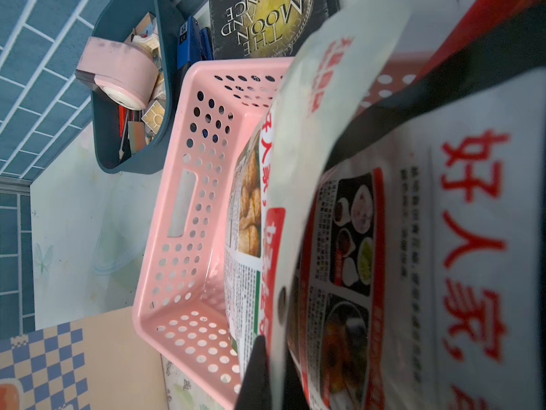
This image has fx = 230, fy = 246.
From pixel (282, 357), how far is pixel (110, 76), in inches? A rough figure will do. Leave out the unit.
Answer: 14
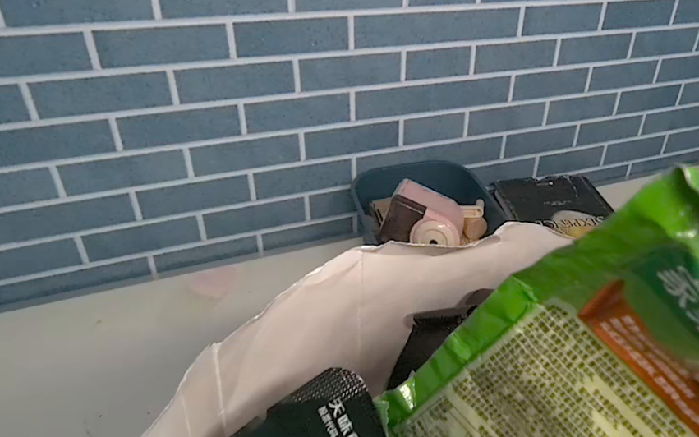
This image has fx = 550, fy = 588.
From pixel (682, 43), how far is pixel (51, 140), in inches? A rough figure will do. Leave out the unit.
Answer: 32
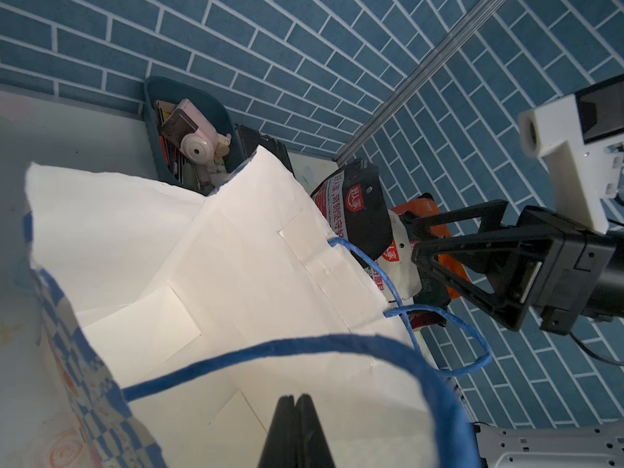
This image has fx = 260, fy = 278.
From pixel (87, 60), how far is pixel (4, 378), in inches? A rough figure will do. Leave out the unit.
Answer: 17
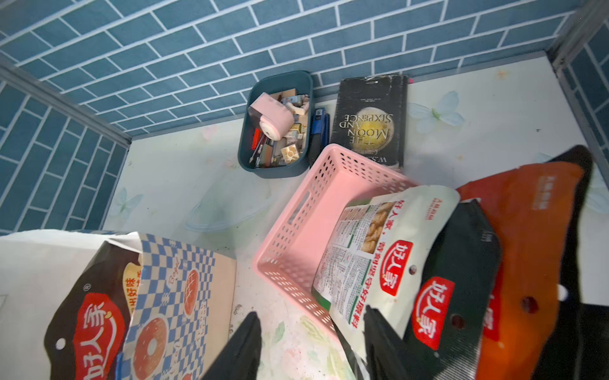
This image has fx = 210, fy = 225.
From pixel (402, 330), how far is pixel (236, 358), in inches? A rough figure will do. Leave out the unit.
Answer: 6
